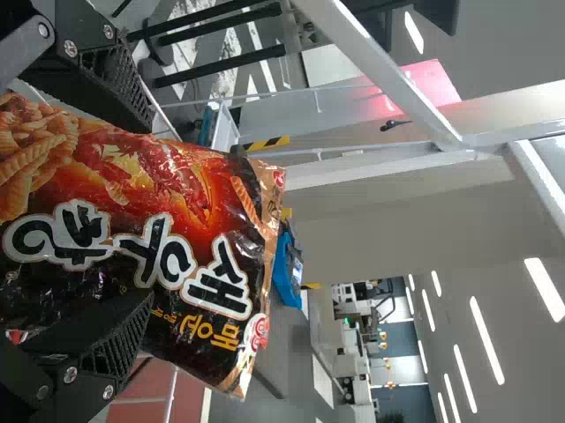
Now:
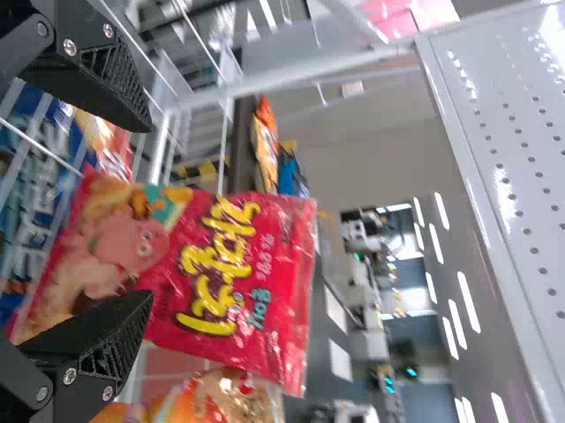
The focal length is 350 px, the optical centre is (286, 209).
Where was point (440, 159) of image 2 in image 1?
[444, 235]
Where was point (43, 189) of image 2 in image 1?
out of view
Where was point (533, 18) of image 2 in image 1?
out of view
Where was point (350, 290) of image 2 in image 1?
[339, 359]
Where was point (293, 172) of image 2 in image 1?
[287, 244]
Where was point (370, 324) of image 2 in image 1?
[358, 397]
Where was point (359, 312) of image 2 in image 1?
[348, 383]
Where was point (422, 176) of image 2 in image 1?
[424, 251]
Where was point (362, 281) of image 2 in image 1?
[351, 349]
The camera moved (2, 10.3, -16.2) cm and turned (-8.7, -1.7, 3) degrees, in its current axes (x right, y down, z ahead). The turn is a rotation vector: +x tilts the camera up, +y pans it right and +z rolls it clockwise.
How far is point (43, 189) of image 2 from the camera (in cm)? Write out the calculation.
In image 1: out of view, so can't triangulate
Estimated depth: about 33.8 cm
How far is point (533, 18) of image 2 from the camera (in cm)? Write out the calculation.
In image 1: out of view, so can't triangulate
Estimated depth: about 36.6 cm
